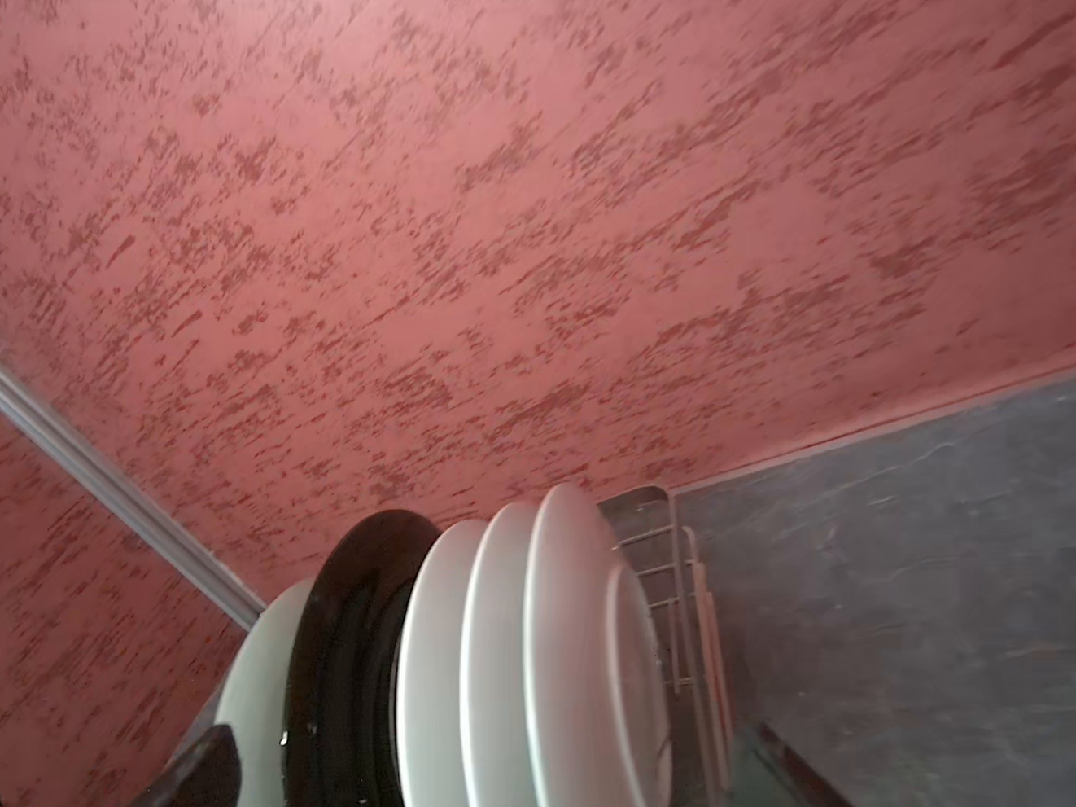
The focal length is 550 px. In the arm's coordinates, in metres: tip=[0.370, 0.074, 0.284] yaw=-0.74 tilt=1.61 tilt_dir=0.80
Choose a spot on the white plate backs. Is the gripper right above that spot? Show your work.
White plate backs: pixel (576, 690)
Spot straight below the gripper: below the picture
Gap right in the picture ≈ -0.013 m
Gap up in the picture ≈ 0.095 m
Picture right, in the arm's axes = (cos(yaw), sin(yaw)) = (cos(-0.74), sin(-0.74)) = (0.738, -0.674)
Picture up, in the arm's axes = (-sin(yaw), cos(yaw)) = (0.674, 0.738)
Move = gap right × picture right + gap up × picture up = -0.013 × (0.738, -0.674) + 0.095 × (0.674, 0.738) = (0.054, 0.079) m
New position = tip + move = (0.370, 0.074) + (0.054, 0.079) = (0.424, 0.153) m
Distance to move = √(0.054² + 0.079²) = 0.096 m
Lined up (within 0.02 m)? 0.096 ≥ 0.02, so no
